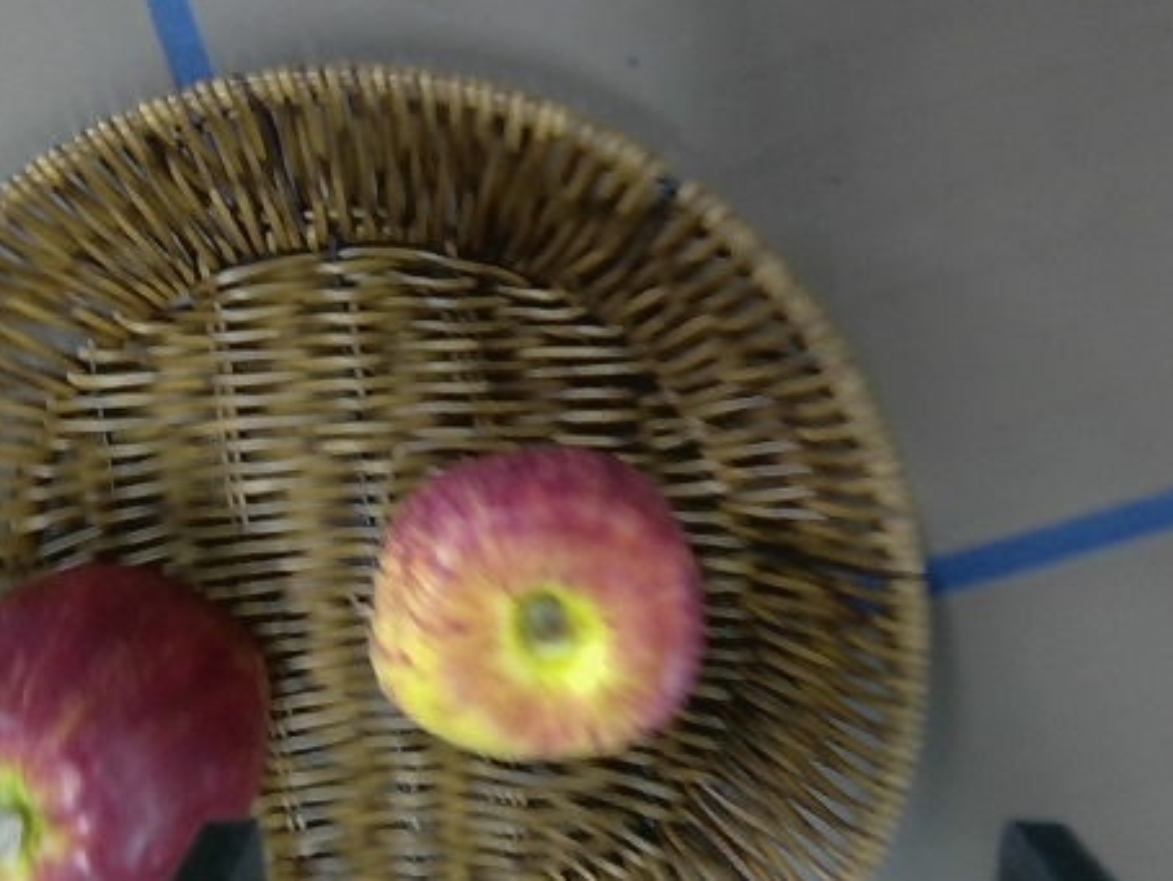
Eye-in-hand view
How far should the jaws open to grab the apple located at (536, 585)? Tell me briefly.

Close to 61mm.

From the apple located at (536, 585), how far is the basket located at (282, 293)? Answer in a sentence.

They're about 91mm apart.

